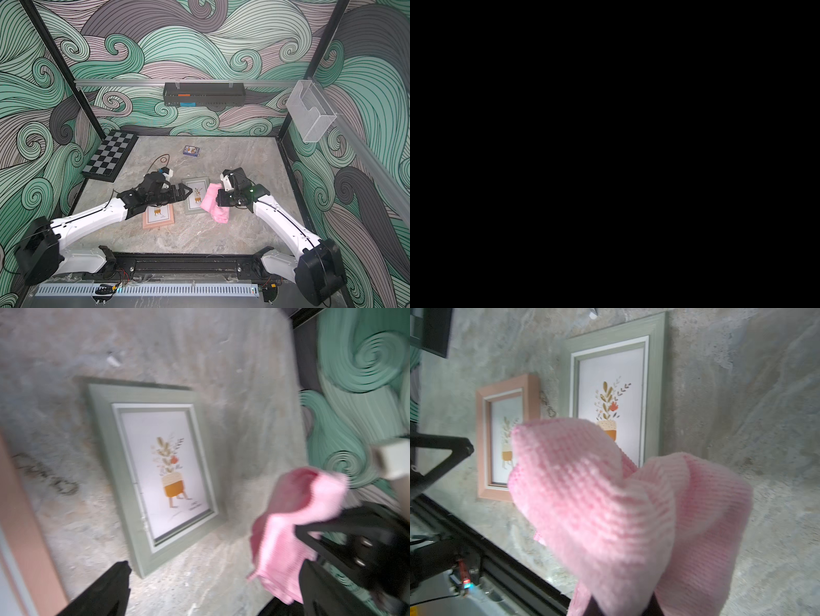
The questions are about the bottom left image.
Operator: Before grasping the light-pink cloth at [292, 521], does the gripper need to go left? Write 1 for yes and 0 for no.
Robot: 0
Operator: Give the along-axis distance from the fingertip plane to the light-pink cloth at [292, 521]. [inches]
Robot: Around 3.2 in to go.
